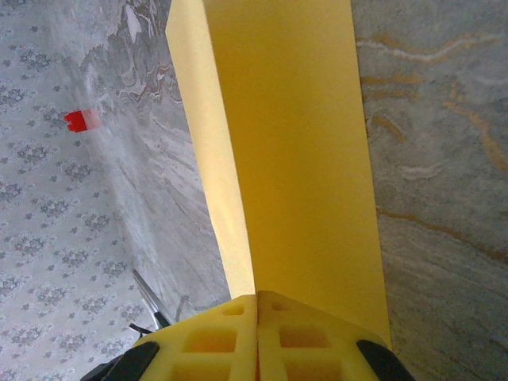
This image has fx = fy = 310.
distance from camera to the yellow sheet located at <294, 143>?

Around 7.4 centimeters

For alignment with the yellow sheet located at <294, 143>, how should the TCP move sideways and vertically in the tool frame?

0.8 centimeters right, 5.1 centimeters up

